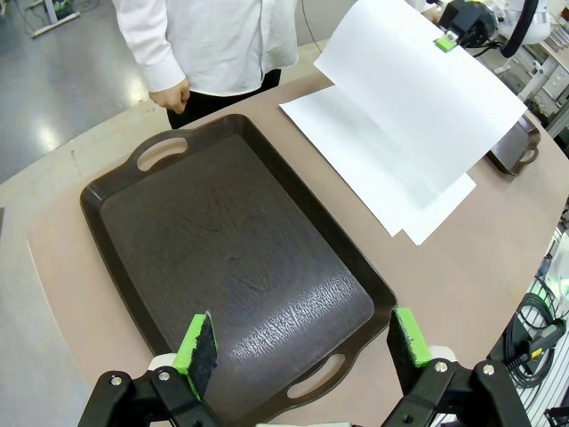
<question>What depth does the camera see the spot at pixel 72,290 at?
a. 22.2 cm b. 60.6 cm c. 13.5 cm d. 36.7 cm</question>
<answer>d.</answer>
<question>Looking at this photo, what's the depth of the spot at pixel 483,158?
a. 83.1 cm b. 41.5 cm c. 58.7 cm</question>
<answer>c.</answer>
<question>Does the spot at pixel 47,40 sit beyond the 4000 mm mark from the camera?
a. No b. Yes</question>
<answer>a.</answer>
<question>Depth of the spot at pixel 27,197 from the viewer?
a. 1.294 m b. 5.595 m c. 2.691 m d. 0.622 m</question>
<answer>a.</answer>
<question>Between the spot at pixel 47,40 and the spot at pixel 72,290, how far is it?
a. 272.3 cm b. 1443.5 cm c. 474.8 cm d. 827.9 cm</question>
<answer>a.</answer>
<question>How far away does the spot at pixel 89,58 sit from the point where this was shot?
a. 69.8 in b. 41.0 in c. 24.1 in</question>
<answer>a.</answer>
